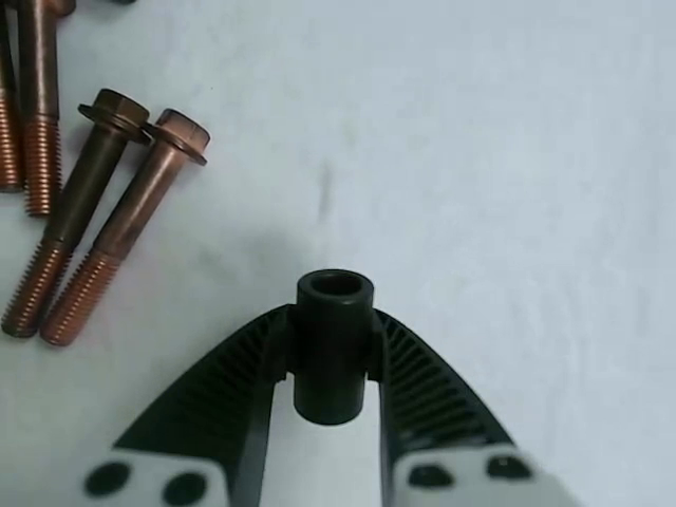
Input: Which is further off, the black sleeve located at <334, 360> or the spot at pixel <261, 243>?
Output: spot at pixel <261, 243>
Input: How far does the camera sit from the spot at pixel <74, 335> (centimeters)?
Output: 13.9
Input: Which of these two is further from the camera: the spot at pixel <99, 355>, the spot at pixel <593, 31>?
Output: spot at pixel <593, 31>
Input: How much distance separates the camera from the spot at pixel <551, 363> (centimeters)?
Output: 15.6
Input: What's the camera's distance to the spot at pixel <656, 138> (centimeters)?
Output: 16.8
Input: Would you say the spot at pixel <562, 313> sits under 10 cm away from the camera?
Output: no
Input: what's the real distance the spot at pixel <261, 243> to the black sleeve located at <334, 360>
[centimeters]
Output: 4.9
Input: how far between the spot at pixel <74, 335> and the spot at pixel <656, 138>
[centimeters]
Output: 20.1
